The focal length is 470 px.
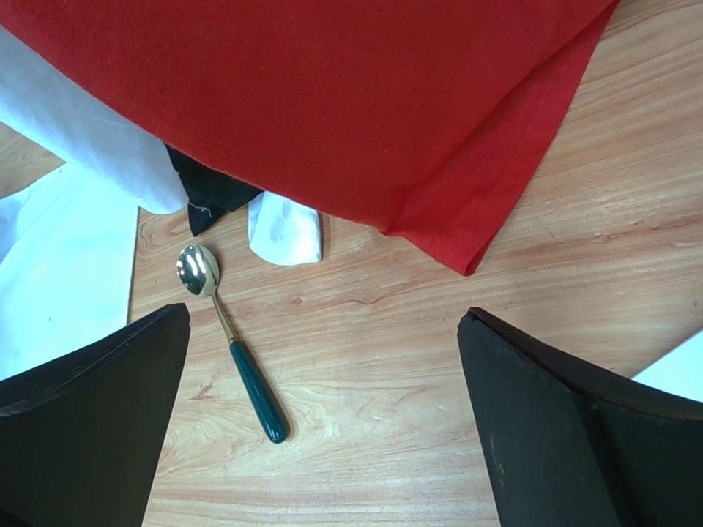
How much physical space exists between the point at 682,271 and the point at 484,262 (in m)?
0.099

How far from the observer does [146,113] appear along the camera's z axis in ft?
0.483

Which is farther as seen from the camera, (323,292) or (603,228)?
(323,292)

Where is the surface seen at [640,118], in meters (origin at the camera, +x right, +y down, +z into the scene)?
(0.164, -0.083, 0.277)

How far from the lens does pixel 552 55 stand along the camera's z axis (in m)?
0.282

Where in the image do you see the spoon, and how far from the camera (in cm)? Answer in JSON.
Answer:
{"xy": [237, 349], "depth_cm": 36.0}

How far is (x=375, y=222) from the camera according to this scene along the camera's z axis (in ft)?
0.975

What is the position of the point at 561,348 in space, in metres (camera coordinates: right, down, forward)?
(0.115, 0.047, 0.267)

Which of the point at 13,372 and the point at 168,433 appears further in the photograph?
the point at 13,372

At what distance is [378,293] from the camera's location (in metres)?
0.326

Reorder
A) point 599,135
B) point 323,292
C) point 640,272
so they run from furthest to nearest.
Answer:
point 323,292 > point 599,135 > point 640,272

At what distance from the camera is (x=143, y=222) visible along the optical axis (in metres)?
0.466

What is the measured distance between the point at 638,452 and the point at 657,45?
11.72 inches

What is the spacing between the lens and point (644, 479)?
0.211ft

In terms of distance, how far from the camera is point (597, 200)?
27.6 cm

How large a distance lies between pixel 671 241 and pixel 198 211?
0.339m

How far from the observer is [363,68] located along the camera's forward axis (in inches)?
7.65

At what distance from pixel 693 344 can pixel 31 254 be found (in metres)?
0.640
